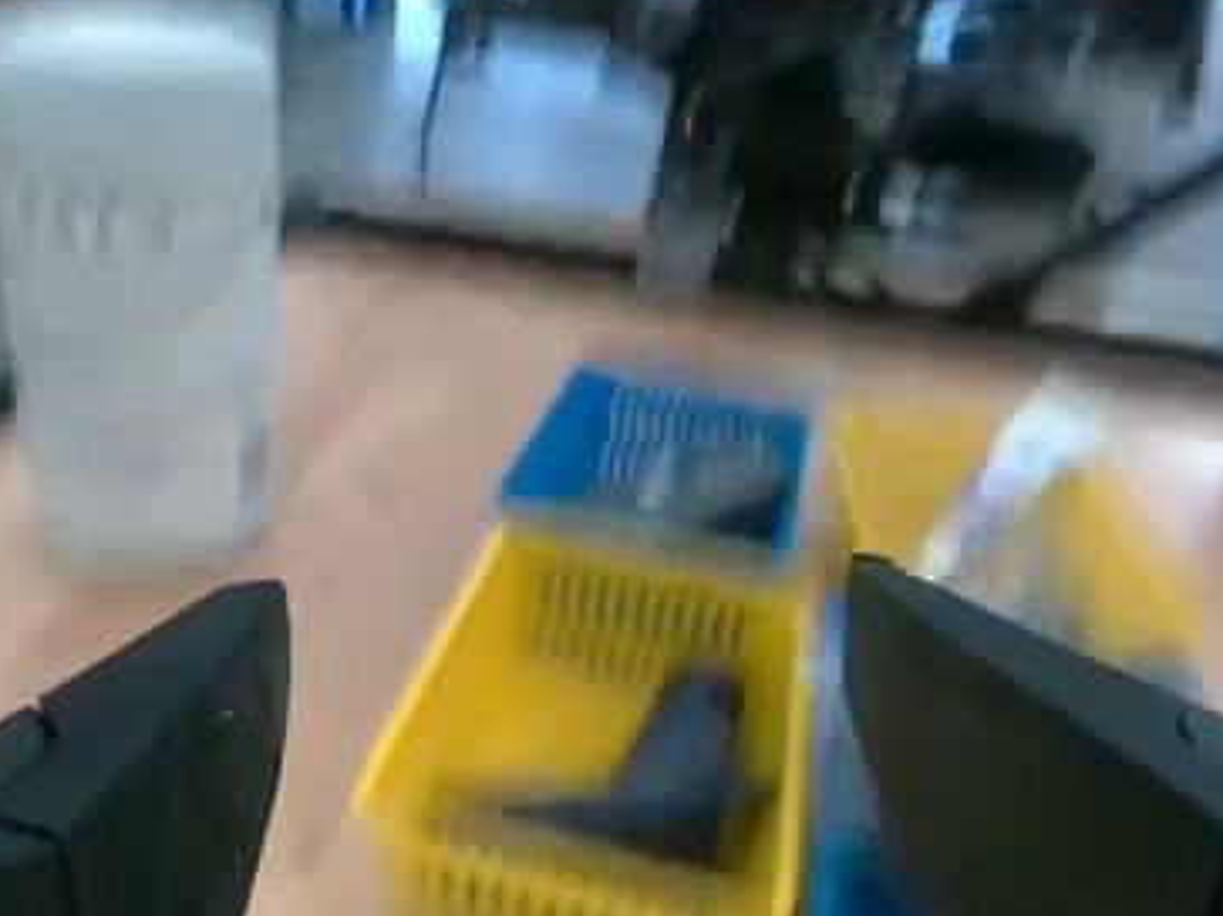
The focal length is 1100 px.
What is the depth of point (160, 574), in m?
0.451
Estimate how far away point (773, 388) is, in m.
0.673
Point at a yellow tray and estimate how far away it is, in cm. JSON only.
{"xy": [577, 621], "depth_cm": 40.6}
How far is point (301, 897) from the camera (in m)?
0.321
